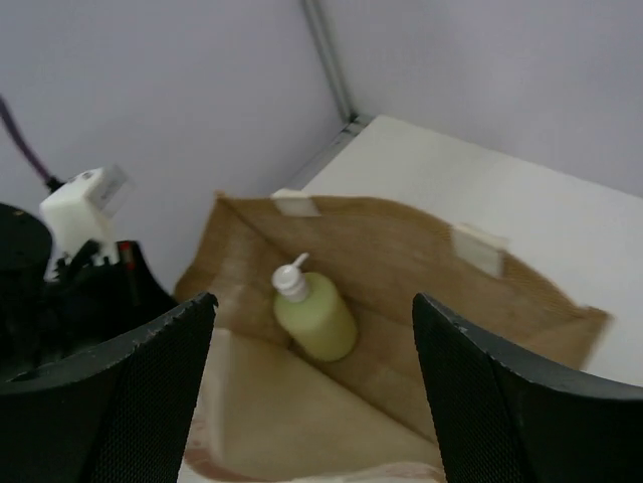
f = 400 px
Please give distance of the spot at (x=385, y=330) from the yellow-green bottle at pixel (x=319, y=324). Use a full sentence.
Between the spot at (x=385, y=330) and the yellow-green bottle at pixel (x=319, y=324), the distance is 4.4 in.
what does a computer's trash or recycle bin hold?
deleted files
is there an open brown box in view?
yes, there's an open brown box in view.
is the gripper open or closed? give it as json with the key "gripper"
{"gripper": "open"}
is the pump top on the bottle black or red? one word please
white
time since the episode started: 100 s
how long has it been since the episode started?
100 seconds
